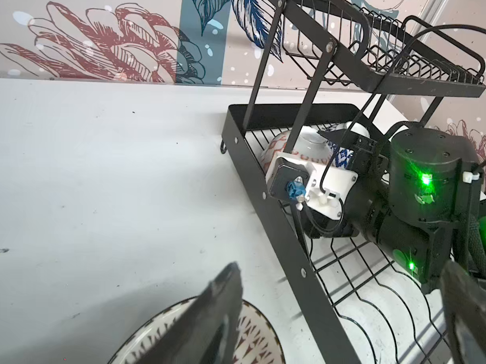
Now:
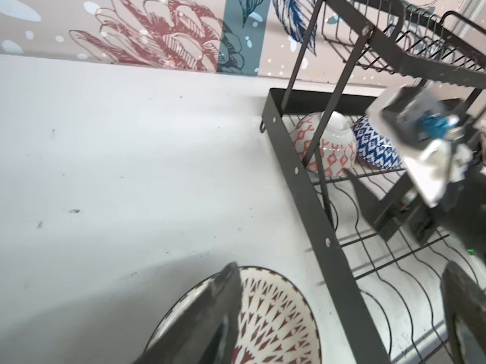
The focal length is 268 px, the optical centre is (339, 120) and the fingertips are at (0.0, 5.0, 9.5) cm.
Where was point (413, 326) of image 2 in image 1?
[396, 343]
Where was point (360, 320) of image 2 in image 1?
[339, 349]
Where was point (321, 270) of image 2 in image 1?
[296, 300]
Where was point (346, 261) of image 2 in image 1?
[323, 286]
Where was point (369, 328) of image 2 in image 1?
[350, 355]
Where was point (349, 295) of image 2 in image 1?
[328, 324]
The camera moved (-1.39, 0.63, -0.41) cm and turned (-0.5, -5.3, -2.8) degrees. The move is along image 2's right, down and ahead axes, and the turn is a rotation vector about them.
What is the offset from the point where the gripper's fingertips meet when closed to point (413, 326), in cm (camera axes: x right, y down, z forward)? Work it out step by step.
Match in image 1: (396, 343)
Lens distortion: small, but non-square pixels can throw off triangulation
Depth by eye ≈ 29.5 cm
Right of the camera ≈ 8.2 cm
Down from the camera ≈ 21.3 cm
Offset = (right, down, depth) - fingertips = (8.2, 21.3, 29.5) - (0.0, 5.0, 9.5) = (8.2, 16.3, 20.0) cm
Between the fingers? no
